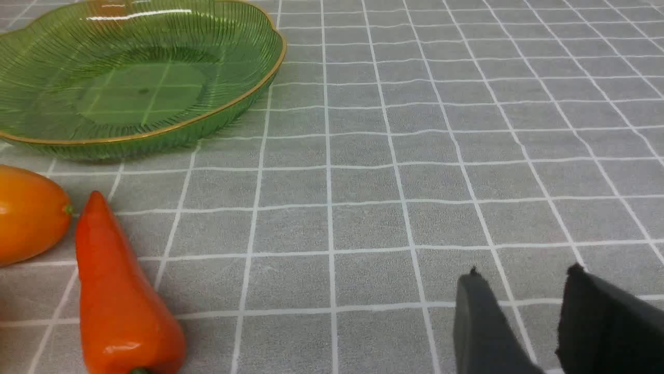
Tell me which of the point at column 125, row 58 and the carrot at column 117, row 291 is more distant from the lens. The point at column 125, row 58.
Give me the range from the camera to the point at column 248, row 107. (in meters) About 0.368 m.
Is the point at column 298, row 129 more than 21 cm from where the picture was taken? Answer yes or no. Yes.
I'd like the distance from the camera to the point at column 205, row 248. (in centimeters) About 28.3 cm.
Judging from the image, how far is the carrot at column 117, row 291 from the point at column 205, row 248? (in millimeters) About 68 mm.
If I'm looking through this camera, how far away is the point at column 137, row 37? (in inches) About 18.3 in.
